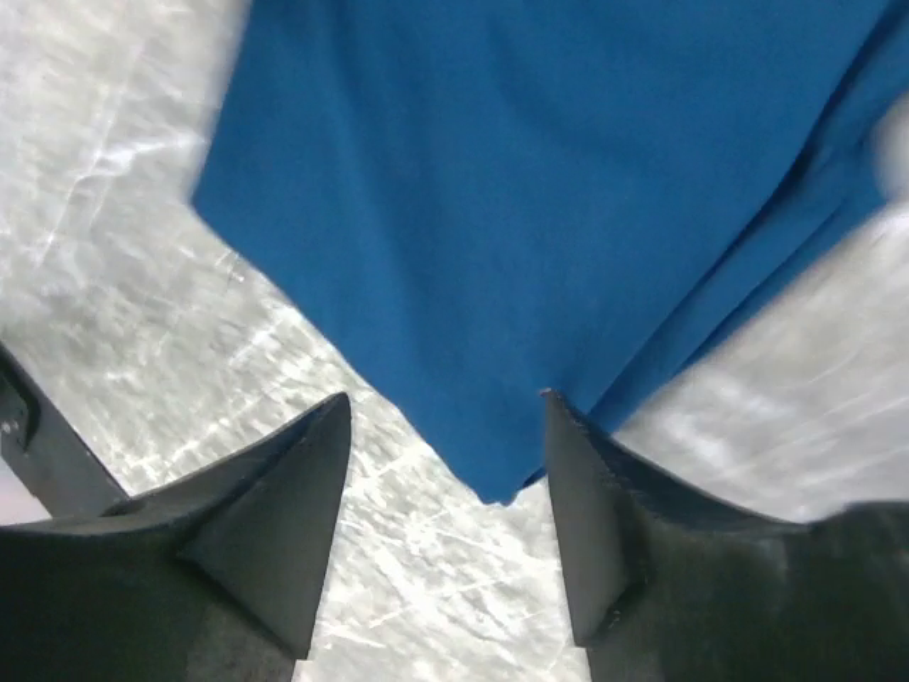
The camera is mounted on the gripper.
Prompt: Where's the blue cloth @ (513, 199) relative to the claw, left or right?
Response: right

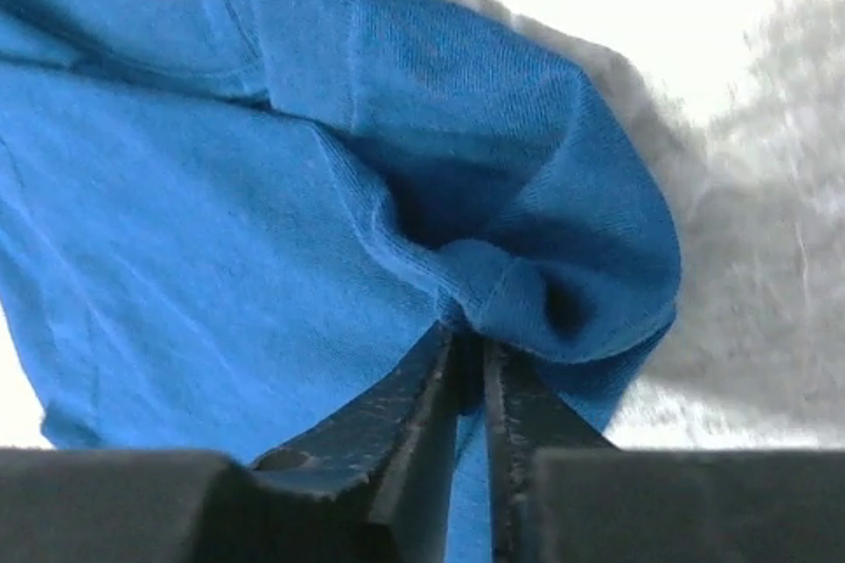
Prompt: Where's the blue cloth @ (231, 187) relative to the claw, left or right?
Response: left

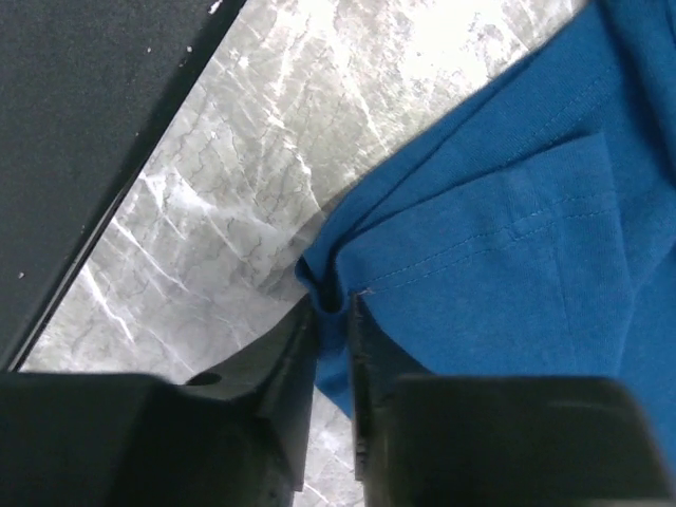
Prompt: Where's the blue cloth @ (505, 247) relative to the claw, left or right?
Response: right

